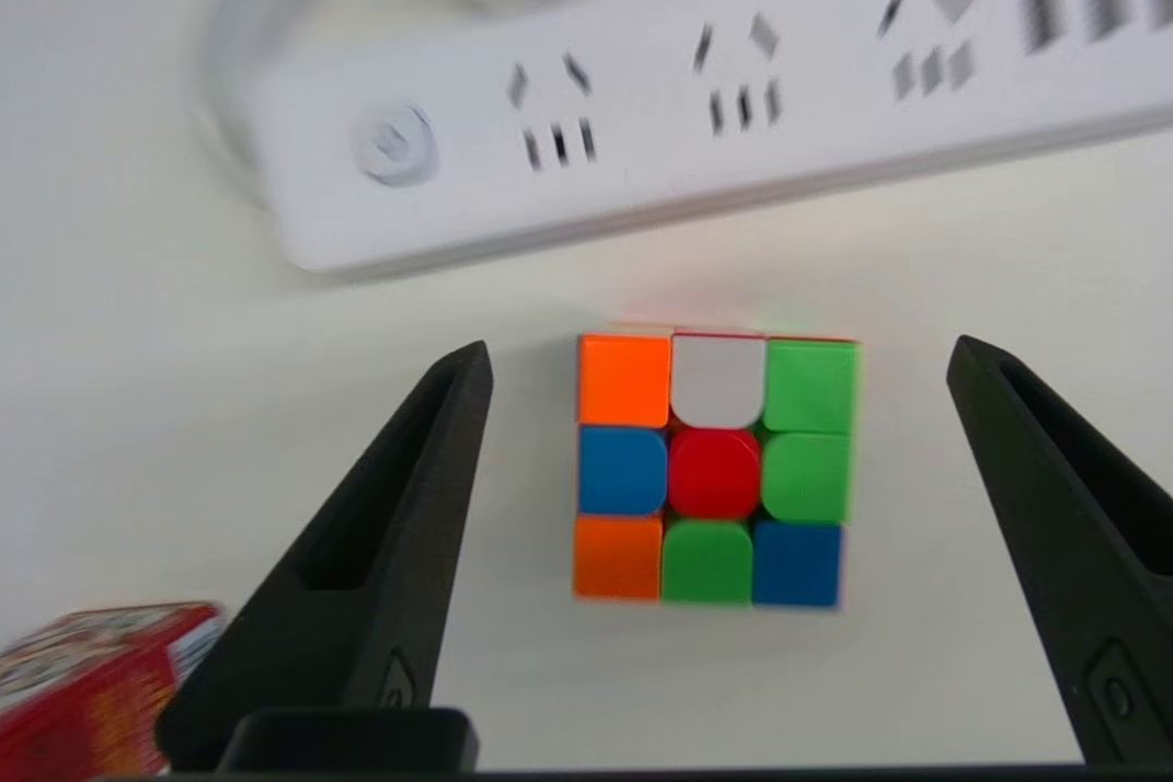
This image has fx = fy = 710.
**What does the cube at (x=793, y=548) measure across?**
0.7 inches.

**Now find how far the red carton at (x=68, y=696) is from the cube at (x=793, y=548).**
6.4 inches.

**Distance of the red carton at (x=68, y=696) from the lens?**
6.1 inches.

